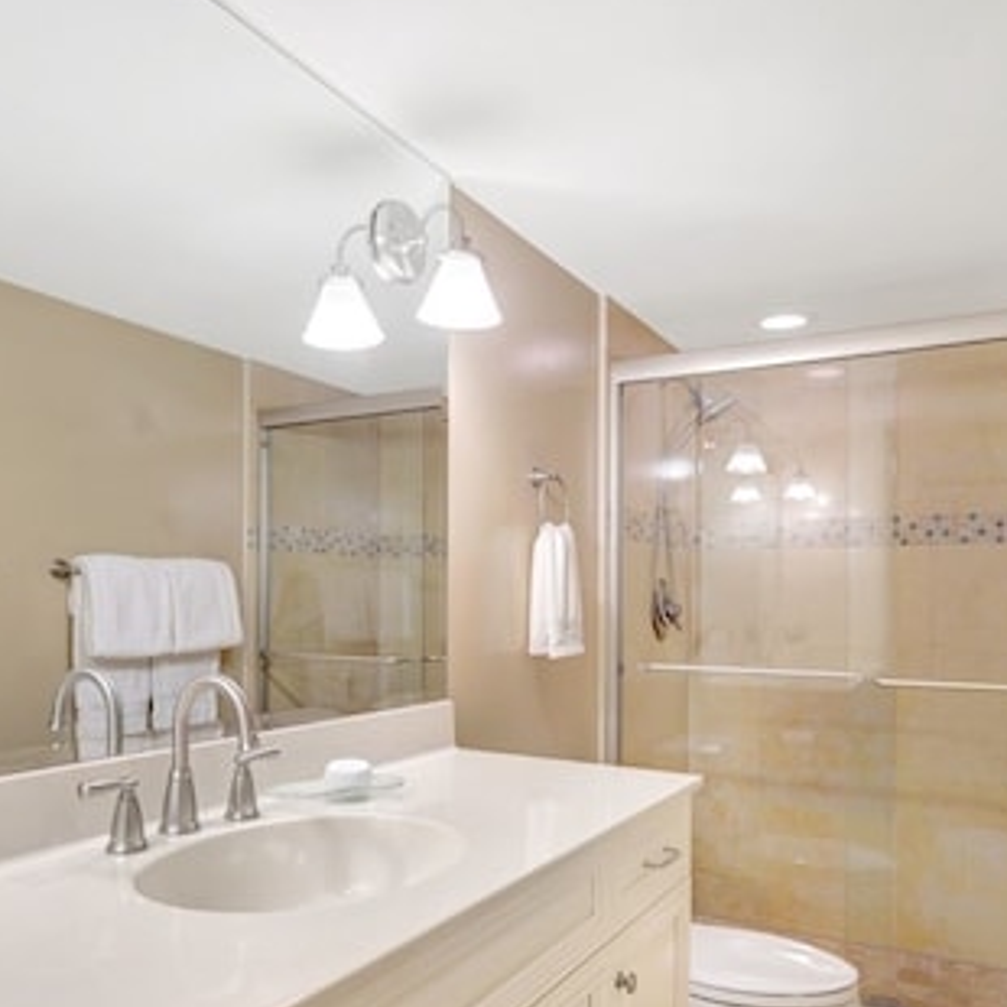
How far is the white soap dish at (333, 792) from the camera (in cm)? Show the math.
Opposite edges: (266, 797), (405, 782)
True span ≈ 23.2 cm
Apparent span = sqrt((405 - 266)^2 + (797 - 782)^2) = 140 px
Focal length ≈ 890 px
Distance from the camera = focal length * true span / apparent span = 890 * 23.2 / 140 = 147.5 cm
